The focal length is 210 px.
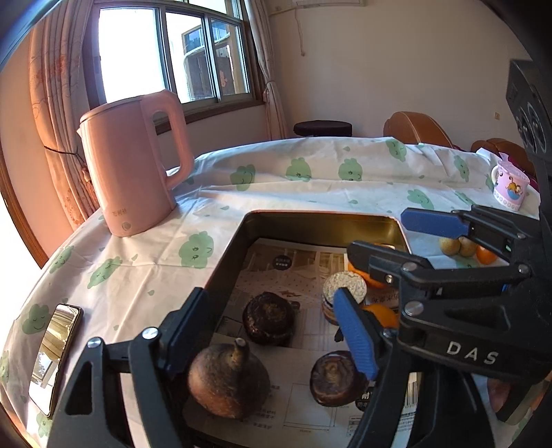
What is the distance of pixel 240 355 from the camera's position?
3.55 inches

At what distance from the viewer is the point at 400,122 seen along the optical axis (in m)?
1.198

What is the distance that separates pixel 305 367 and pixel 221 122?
171.0cm

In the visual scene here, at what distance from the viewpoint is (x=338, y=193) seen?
0.308m

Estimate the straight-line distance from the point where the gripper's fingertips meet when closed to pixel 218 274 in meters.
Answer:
0.044

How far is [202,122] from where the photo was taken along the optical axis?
1.286 meters

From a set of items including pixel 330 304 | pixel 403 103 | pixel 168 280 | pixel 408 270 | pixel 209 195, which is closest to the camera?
pixel 408 270

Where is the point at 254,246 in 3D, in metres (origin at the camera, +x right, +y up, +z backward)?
(-0.016, -0.012, -0.222)

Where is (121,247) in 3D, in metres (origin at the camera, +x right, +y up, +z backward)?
(-0.231, -0.018, -0.268)

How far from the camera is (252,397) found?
3.35 inches

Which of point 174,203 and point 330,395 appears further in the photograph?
point 174,203

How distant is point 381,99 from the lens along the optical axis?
5.646 ft

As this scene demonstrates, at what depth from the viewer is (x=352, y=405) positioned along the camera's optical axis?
0.094 meters

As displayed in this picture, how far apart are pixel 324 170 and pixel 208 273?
0.840ft

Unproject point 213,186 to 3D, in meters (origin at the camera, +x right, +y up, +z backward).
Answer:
(-0.099, 0.085, -0.352)

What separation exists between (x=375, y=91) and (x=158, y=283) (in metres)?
2.553

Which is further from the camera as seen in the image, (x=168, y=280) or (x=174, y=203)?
(x=174, y=203)

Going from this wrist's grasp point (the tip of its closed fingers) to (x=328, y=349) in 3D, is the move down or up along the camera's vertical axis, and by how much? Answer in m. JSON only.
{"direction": "down", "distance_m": 0.047}

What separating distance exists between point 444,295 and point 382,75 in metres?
2.567

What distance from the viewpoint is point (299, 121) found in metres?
2.237

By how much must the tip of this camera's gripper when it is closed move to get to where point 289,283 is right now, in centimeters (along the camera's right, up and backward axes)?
(1.8, -0.8, -5.7)

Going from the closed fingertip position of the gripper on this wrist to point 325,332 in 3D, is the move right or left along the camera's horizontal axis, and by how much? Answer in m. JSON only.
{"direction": "right", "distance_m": 0.042}

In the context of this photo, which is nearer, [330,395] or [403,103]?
[330,395]

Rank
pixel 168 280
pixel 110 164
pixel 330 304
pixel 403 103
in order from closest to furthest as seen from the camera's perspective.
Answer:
1. pixel 330 304
2. pixel 168 280
3. pixel 110 164
4. pixel 403 103

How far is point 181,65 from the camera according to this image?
105.8 cm

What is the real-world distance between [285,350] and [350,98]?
252.6cm

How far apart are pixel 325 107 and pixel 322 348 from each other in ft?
8.279
